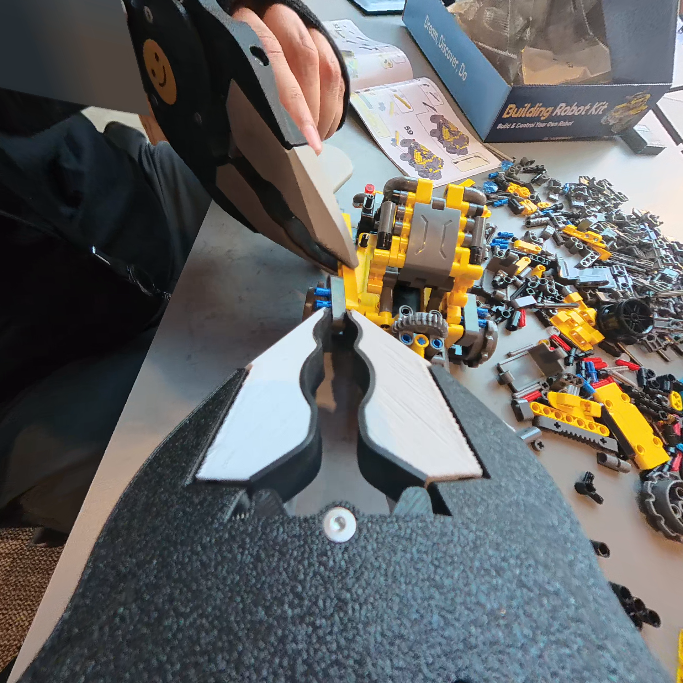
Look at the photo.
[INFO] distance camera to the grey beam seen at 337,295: 0.152 m
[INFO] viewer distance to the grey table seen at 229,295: 0.215 m
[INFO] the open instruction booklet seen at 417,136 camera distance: 0.333 m
